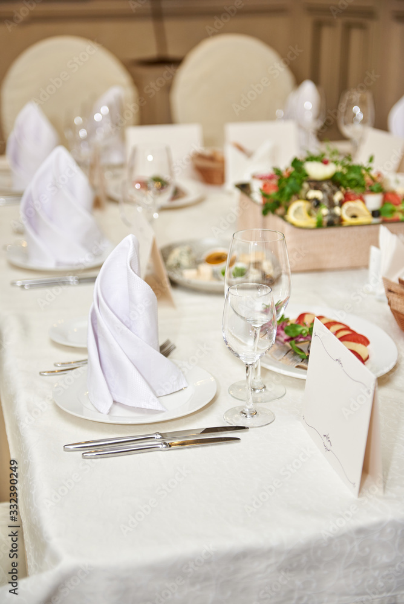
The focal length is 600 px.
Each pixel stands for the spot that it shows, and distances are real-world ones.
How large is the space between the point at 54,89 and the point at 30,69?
14cm

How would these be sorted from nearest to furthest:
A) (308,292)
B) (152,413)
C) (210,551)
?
(210,551) < (152,413) < (308,292)

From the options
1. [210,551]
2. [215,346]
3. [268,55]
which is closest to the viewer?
[210,551]

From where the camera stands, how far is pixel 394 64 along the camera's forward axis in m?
3.41

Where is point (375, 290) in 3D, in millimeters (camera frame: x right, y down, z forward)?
(375, -26, 1293)

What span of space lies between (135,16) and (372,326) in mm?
2967

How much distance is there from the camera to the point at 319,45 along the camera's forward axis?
377 centimetres

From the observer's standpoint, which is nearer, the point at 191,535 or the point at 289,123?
the point at 191,535

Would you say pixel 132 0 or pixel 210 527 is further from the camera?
pixel 132 0

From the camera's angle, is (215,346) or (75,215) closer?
(215,346)

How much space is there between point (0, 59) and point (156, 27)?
909 millimetres

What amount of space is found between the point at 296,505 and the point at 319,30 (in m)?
3.67

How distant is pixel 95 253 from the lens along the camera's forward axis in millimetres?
1491

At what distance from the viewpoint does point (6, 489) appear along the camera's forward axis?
1198mm

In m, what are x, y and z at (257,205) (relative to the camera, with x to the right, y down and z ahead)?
(0.15, -0.25, 1.57)

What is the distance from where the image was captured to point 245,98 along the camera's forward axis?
3.19 metres

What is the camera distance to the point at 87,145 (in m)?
1.94

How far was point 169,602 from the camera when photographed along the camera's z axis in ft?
2.10

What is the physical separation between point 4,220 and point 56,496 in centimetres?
127

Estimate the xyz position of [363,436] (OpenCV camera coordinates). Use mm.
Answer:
(177, 149, 658)

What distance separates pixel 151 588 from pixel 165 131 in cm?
195

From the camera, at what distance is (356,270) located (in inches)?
56.9

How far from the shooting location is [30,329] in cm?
114
